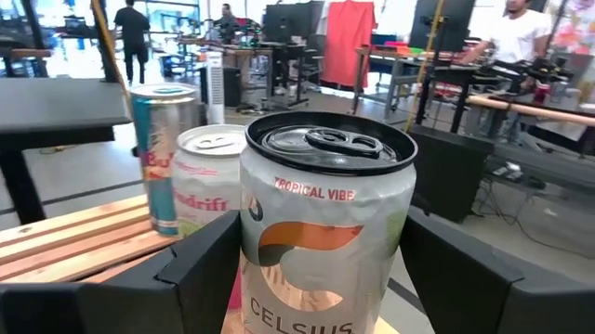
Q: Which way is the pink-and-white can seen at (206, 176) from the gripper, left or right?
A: My answer: left.
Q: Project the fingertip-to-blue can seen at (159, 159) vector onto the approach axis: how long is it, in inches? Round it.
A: Approx. 6 in.
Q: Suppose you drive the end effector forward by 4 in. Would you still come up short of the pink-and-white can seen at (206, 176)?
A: No
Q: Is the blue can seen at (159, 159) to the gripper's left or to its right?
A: Going by the photo, left.
